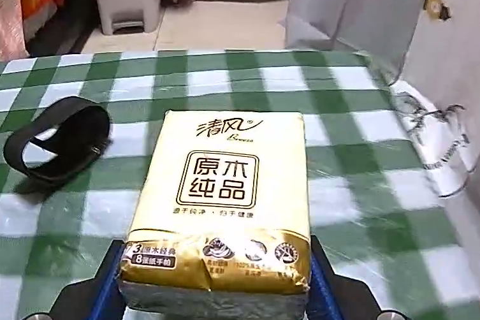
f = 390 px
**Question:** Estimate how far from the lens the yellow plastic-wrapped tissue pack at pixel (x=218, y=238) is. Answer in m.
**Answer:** ~0.103 m

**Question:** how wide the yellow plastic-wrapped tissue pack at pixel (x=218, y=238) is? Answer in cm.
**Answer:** ~5.0 cm

